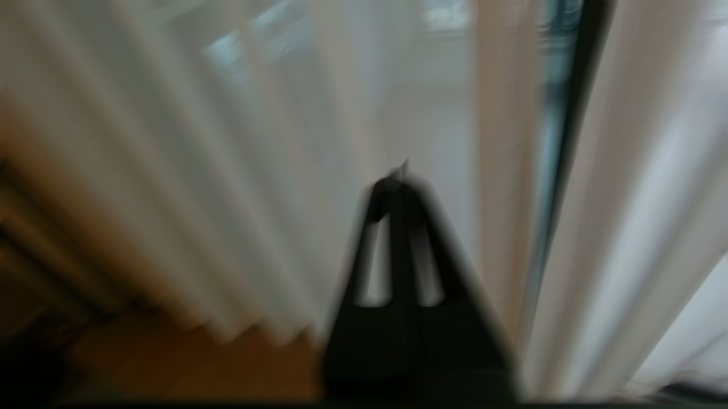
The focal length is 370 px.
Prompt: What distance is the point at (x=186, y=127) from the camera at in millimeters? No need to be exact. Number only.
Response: 921

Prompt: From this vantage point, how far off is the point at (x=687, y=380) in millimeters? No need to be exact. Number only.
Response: 932

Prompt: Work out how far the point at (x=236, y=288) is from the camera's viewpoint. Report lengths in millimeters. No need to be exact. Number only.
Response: 1325

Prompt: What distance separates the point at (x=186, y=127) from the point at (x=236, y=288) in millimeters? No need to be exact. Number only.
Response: 632

